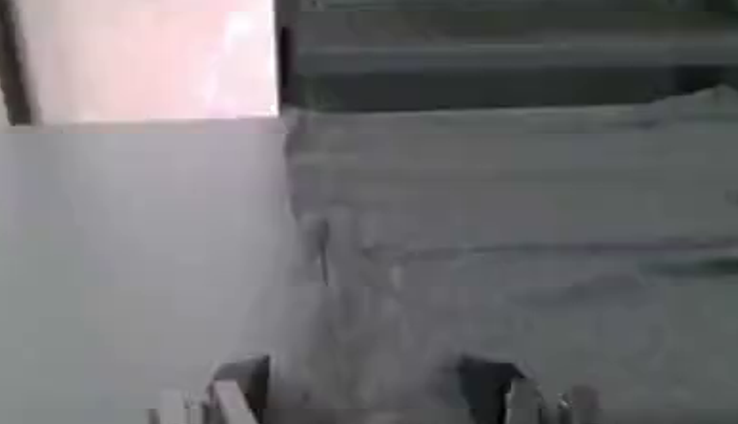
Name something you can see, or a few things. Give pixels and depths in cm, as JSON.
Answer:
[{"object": "T-shirt", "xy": [615, 272], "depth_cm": 30.5}]

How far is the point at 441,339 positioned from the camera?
0.840 feet

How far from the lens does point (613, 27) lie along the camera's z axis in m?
1.209

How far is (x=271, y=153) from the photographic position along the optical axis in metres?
0.438

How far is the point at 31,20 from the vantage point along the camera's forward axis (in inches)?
59.75

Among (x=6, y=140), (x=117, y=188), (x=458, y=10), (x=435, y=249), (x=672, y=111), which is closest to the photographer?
(x=435, y=249)

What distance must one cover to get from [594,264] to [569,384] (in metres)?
0.094

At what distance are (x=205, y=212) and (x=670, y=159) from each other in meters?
0.310

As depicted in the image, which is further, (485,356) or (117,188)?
(117,188)

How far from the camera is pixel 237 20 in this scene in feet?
5.070

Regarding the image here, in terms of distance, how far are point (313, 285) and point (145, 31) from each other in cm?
144.5

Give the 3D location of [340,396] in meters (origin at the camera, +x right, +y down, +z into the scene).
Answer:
(-0.011, 0.066, 0.224)

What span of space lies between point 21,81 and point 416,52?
1.119 m

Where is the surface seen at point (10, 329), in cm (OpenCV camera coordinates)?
(-15.1, 5.0, 25.5)

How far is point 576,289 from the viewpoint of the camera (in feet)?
0.954

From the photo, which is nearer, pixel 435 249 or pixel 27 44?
pixel 435 249

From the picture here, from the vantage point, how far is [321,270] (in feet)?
0.988

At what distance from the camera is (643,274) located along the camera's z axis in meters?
0.304
